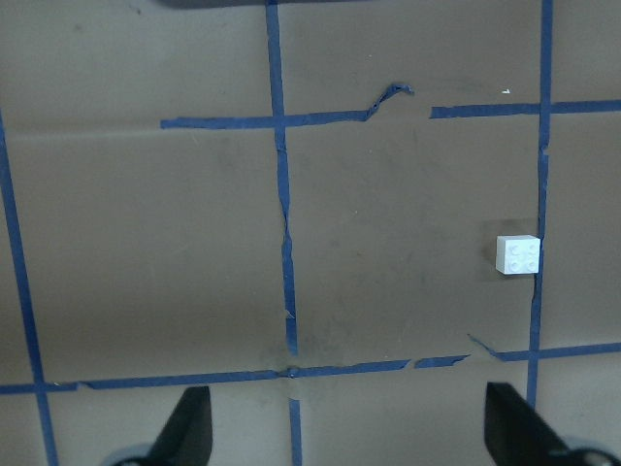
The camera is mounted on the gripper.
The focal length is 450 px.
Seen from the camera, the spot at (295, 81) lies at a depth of three hundred eighty-seven millimetres.
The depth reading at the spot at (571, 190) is four hundred seventeen millimetres.
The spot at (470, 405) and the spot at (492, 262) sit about one hundred forty-eight millimetres from each other.
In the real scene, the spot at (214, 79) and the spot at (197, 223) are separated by one hundred twenty-six millimetres, point to point.
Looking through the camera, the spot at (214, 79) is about three hundred eighty-three millimetres away.
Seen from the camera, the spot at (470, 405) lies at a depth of four hundred fifty-three millimetres.
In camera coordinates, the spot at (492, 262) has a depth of four hundred twenty-six millimetres.
